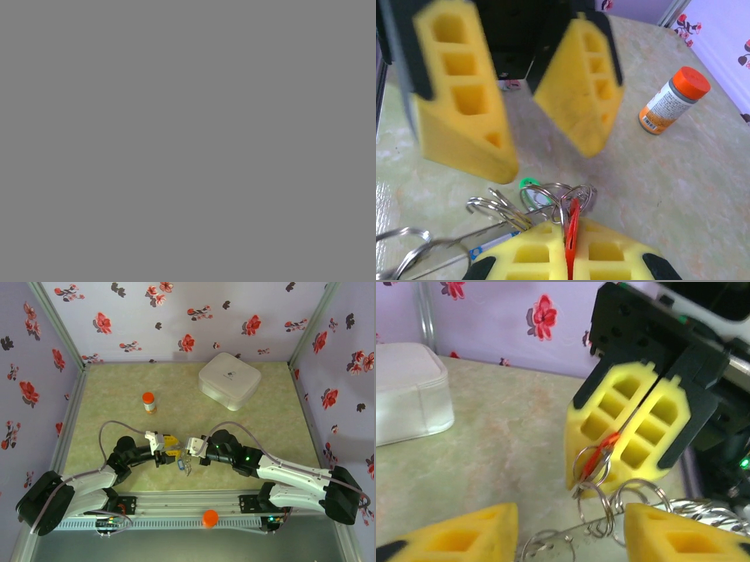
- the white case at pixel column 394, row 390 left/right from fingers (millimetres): 247 to the left
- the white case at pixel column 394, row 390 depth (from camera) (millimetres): 361
